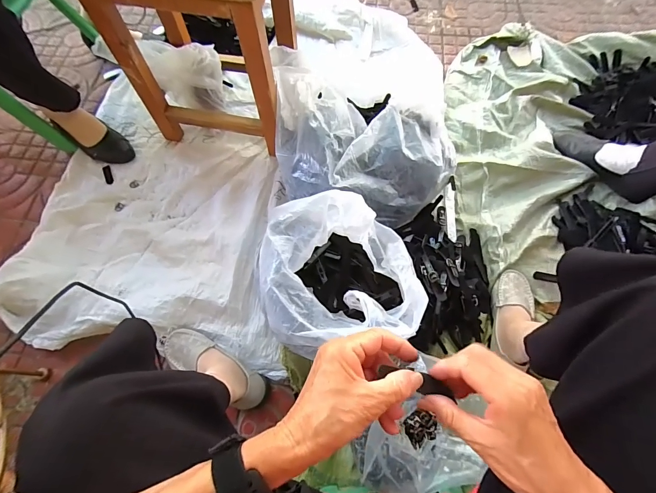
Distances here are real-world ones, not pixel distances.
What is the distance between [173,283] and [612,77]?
1191 millimetres

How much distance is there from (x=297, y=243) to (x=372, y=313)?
0.554 feet

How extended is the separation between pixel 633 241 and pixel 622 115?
0.35m

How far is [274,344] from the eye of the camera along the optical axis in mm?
662

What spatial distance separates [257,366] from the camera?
656mm

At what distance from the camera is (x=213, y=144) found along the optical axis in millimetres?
842

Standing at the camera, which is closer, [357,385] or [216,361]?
[357,385]

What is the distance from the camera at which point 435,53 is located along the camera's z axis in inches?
38.19

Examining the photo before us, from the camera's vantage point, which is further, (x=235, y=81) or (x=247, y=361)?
(x=235, y=81)

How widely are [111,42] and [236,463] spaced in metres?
0.73

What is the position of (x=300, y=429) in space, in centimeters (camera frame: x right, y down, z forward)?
(-1.9, 12.7, 23.4)

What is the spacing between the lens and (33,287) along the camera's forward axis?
664mm

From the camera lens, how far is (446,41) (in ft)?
3.26

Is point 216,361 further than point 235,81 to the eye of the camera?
No

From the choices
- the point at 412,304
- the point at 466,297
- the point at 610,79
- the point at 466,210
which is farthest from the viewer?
the point at 610,79

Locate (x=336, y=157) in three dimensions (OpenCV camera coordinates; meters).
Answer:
(0.016, -0.176, 0.661)

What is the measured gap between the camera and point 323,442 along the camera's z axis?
0.23 meters

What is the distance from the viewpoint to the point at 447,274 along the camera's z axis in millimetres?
628

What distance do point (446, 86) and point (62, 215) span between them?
1008 mm

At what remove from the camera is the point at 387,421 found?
0.28 m

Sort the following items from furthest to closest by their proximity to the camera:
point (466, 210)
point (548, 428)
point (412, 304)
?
point (466, 210) > point (412, 304) > point (548, 428)

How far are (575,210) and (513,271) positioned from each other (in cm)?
23.5

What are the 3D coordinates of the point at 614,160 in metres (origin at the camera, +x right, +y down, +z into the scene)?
(0.634, -0.190, 0.742)
